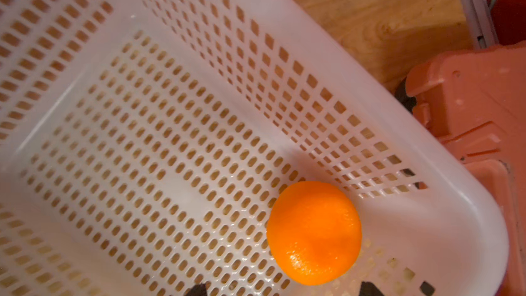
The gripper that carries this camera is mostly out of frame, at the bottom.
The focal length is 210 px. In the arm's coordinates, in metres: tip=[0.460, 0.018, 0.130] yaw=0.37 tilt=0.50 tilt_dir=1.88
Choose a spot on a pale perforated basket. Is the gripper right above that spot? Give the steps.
Pale perforated basket: at (461, 201)
Going straight down, the gripper lands at: (282, 250)
Error right in the picture ≈ 0.094 m
Error up in the picture ≈ 0.039 m
Picture right, in the arm's axes = (cos(yaw), sin(yaw)) = (cos(0.37), sin(0.37)) = (0.932, 0.362)
Picture up, in the arm's axes = (-sin(yaw), cos(yaw)) = (-0.362, 0.932)
Move = error right × picture right + error up × picture up = 0.094 × (0.932, 0.362) + 0.039 × (-0.362, 0.932) = (0.073, 0.070) m
Goal = tip + move = (0.460, 0.018) + (0.073, 0.070) = (0.533, 0.088) m
Length of the move = √(0.073² + 0.070²) = 0.101 m
Lined up (within 0.02 m)? 0.101 ≥ 0.02, so no
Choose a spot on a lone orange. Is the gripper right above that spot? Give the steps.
Lone orange: at (313, 232)
Going straight down, the gripper lands at: (282, 250)
Error right in the picture ≈ 0.022 m
Error up in the picture ≈ 0.013 m
Picture right, in the arm's axes = (cos(yaw), sin(yaw)) = (cos(0.37), sin(0.37)) = (0.932, 0.362)
Picture up, in the arm's axes = (-sin(yaw), cos(yaw)) = (-0.362, 0.932)
Move = error right × picture right + error up × picture up = 0.022 × (0.932, 0.362) + 0.013 × (-0.362, 0.932) = (0.016, 0.020) m
Goal = tip + move = (0.460, 0.018) + (0.016, 0.020) = (0.476, 0.038) m
Length of the move = √(0.016² + 0.020²) = 0.026 m
Lined up (within 0.02 m)? 0.026 ≥ 0.02, so no
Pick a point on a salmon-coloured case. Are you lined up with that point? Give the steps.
Salmon-coloured case: at (525, 155)
Going straight down, the gripper lands at: (282, 250)
Error right in the picture ≈ 0.190 m
Error up in the picture ≈ 0.068 m
Picture right, in the arm's axes = (cos(yaw), sin(yaw)) = (cos(0.37), sin(0.37)) = (0.932, 0.362)
Picture up, in the arm's axes = (-sin(yaw), cos(yaw)) = (-0.362, 0.932)
Move = error right × picture right + error up × picture up = 0.190 × (0.932, 0.362) + 0.068 × (-0.362, 0.932) = (0.152, 0.132) m
Goal = tip + move = (0.460, 0.018) + (0.152, 0.132) = (0.612, 0.150) m
Length of the move = √(0.152² + 0.132²) = 0.201 m
Lined up (within 0.02 m)? 0.201 ≥ 0.02, so no
